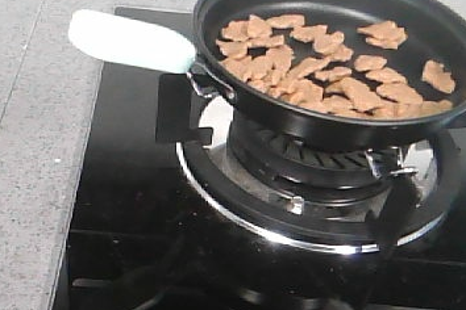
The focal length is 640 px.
> If a laser dot intended for the white handle at (107, 37) fell on the meat at (435, 75), would the dot be off to the right or left of where it should be?
Right
> If the meat at (435, 75) were mistakenly moved to exactly where the white handle at (107, 37) is, would it shift to the right or left?
Left
